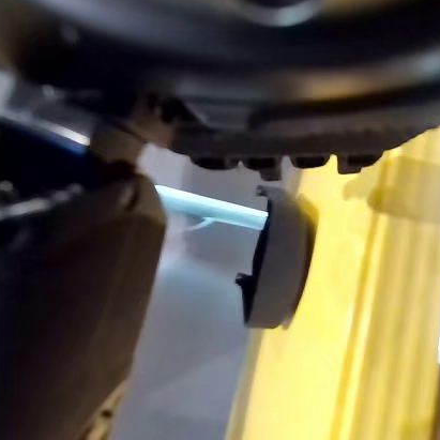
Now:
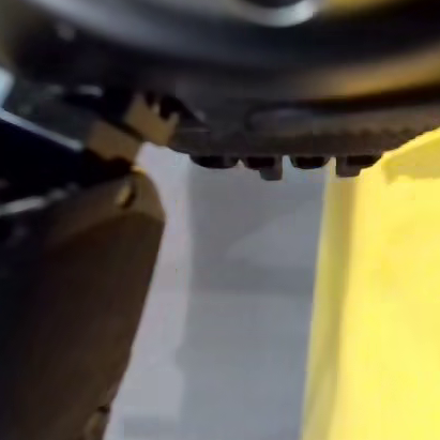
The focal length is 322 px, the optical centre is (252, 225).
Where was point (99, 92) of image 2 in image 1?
on the gripper
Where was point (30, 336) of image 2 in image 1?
on the gripper
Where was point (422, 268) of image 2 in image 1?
out of view
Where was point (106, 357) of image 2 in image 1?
on the gripper
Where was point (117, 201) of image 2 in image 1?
on the gripper
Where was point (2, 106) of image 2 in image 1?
on the gripper
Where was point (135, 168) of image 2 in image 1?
on the gripper
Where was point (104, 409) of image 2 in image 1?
on the gripper
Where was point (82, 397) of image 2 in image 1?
on the gripper
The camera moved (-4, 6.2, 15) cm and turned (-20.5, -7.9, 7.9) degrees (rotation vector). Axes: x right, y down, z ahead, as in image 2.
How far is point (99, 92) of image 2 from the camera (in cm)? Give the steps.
Match in image 1: it moves with the camera, so can't triangulate
Depth: about 5.2 cm
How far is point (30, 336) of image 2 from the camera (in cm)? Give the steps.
Match in image 1: it moves with the camera, so can't triangulate
Depth: about 4.7 cm
